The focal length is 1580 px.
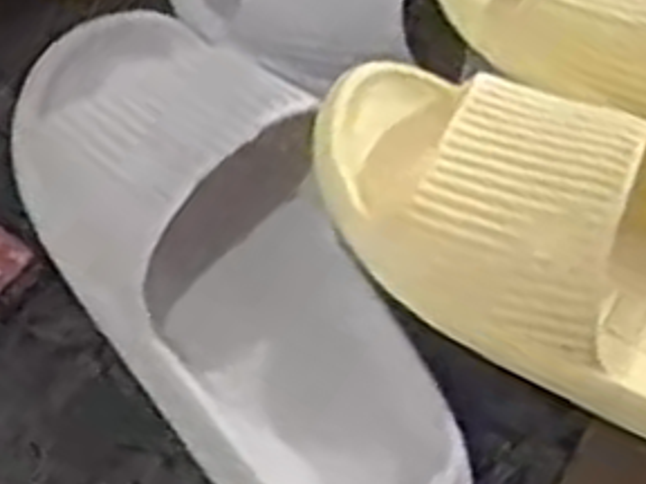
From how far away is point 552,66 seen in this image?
664 millimetres

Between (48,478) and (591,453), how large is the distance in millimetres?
211

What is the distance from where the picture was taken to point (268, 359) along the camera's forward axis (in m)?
0.627

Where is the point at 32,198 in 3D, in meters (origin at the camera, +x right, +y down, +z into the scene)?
(-0.124, -0.019, 0.682)

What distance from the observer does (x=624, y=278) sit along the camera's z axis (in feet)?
2.071

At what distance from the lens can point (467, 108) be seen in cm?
63.4

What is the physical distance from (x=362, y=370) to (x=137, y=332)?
0.090 m

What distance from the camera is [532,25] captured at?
0.658 m

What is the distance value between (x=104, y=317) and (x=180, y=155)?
7.2 centimetres

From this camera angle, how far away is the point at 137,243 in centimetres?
63.0

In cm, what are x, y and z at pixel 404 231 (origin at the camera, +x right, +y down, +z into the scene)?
(3.1, -0.4, 60.2)

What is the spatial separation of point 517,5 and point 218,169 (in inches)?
5.72

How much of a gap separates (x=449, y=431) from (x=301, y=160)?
12.3 cm

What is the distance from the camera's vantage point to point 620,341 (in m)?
0.621

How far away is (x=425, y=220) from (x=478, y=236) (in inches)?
0.86

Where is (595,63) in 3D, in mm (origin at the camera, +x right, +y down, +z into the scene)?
(115, -75, 658)

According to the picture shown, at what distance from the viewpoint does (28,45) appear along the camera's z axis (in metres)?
0.755

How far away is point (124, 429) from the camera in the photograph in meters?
0.627
